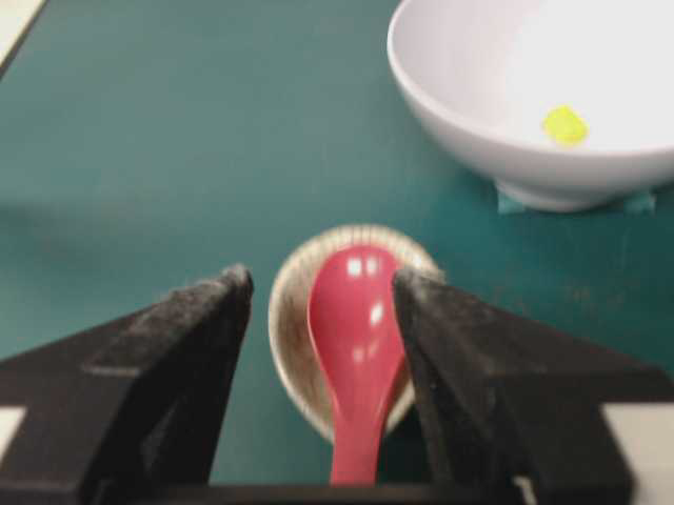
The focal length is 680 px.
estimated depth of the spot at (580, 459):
0.078 metres
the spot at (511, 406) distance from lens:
0.089 metres
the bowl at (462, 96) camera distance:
0.313 metres
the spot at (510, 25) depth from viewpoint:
0.333 metres
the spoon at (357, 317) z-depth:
0.238 metres
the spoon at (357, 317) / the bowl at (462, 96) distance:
0.132 metres
